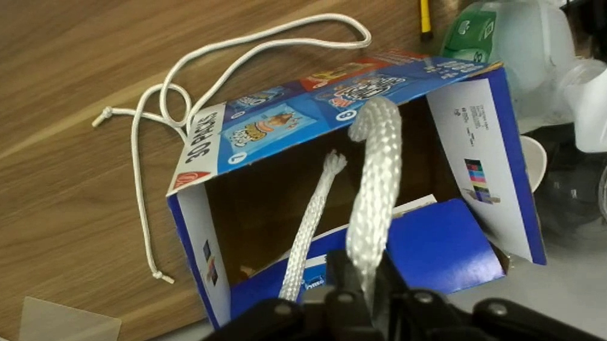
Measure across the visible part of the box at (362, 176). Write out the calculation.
Physical span: about 25.0 cm
Edges: (172, 213), (520, 146)
Span in the image = sqrt((520 - 172)^2 + (213 - 146)^2) = 354 px
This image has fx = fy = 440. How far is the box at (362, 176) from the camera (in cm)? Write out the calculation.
Distance from the camera = focal length * physical span / span in the image = 440 * 25.0 / 354 = 31.1 cm
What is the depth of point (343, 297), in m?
0.127
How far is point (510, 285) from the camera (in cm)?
51.6
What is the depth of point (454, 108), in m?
0.335
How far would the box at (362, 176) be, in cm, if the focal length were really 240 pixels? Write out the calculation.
Distance from the camera = focal length * physical span / span in the image = 240 * 25.0 / 354 = 16.9 cm
